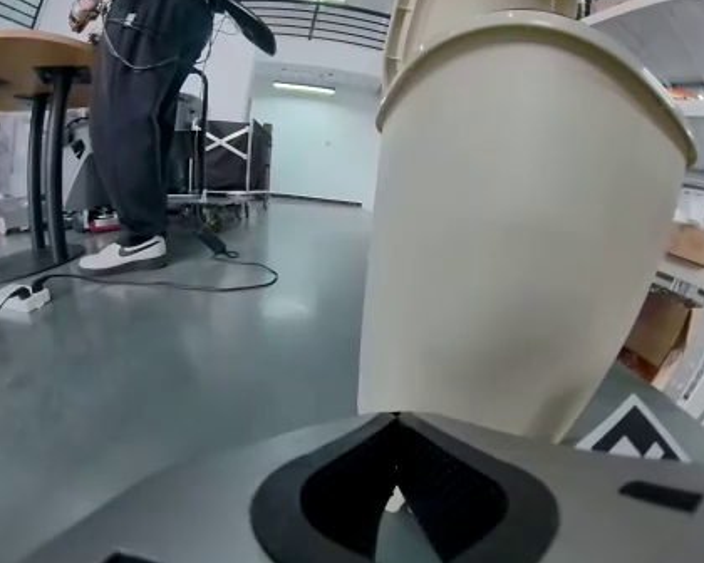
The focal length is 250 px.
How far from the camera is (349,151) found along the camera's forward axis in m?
4.685

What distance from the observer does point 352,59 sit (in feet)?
11.019

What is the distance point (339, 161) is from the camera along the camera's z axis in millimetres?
4732

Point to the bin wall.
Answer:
(522,227)

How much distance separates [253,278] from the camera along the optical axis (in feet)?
2.553

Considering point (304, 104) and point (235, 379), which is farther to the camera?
point (304, 104)

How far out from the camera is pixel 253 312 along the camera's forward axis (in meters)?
0.582

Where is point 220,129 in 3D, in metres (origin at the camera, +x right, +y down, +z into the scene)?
(-1.068, -1.186, 1.778)

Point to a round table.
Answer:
[4, 51]

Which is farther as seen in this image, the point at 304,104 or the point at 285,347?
the point at 304,104

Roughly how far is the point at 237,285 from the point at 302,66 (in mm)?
4388

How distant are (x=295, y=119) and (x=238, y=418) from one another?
5.270 metres

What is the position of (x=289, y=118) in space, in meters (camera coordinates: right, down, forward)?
(-1.254, -3.056, 4.335)

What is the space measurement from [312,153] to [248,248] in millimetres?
4222

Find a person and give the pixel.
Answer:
[153,57]

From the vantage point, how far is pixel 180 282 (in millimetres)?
695

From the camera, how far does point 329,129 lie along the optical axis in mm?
4505

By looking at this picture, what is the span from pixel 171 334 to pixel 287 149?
4915 millimetres

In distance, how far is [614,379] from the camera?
1.204ft

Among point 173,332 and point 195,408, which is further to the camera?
point 173,332
